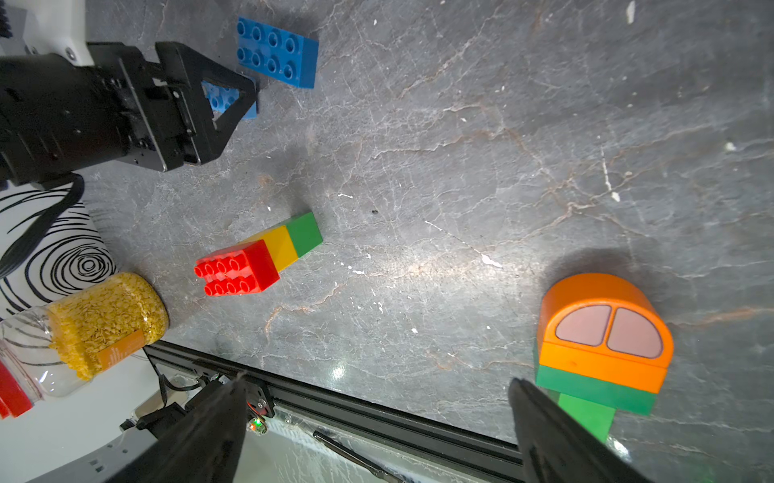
Would you need to slide right to line up with the blue brick at x=280, y=54? Reply YES or NO.

NO

on the wrist cam picture how far up or down is the blue brick at x=280, y=54 from where the fingers aim
No need to be exact. Reply in plain English.

Shift 11 cm up to line up.

Compute the distance along the gripper's forward axis from the finger tips to the blue brick at x=280, y=54. No need to be exact. Reply in plain English.

Around 18 cm to go.

